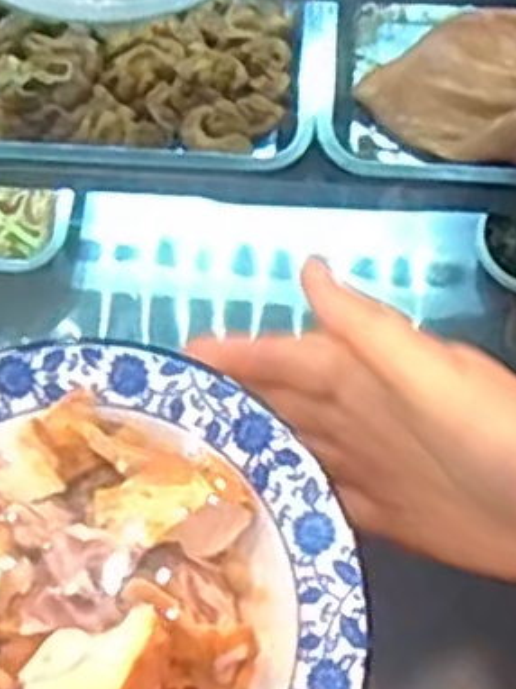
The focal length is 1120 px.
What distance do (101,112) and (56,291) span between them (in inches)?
11.93

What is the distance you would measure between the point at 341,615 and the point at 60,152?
1.755ft

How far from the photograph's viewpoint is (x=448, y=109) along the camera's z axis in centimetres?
81.5

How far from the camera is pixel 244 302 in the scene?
110.3 centimetres

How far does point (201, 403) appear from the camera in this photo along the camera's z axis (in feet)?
1.19

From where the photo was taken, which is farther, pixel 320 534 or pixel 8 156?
pixel 8 156

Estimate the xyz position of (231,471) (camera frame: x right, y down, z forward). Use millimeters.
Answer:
(-8, 40, 359)

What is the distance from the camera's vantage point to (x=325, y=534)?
13.79 inches

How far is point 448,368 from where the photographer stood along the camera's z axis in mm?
345

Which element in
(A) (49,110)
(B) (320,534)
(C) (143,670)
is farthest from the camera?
(A) (49,110)

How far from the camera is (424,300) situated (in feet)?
3.48

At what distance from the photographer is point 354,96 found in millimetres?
819

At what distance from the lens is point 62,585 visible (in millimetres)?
329

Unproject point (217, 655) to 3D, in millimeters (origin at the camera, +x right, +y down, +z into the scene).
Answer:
(-12, 91, 334)

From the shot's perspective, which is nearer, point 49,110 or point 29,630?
point 29,630

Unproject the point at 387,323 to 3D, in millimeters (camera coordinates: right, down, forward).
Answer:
(40, -7, 346)

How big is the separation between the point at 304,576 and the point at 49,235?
73.3 cm

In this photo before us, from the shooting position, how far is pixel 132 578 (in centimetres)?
33.8

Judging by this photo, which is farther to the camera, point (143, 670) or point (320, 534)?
point (320, 534)

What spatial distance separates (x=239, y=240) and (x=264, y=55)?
0.31 meters

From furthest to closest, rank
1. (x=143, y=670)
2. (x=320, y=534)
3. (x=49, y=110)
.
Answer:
(x=49, y=110) > (x=320, y=534) > (x=143, y=670)

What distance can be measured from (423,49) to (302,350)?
0.50 metres

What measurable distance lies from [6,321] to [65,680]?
78.5 centimetres
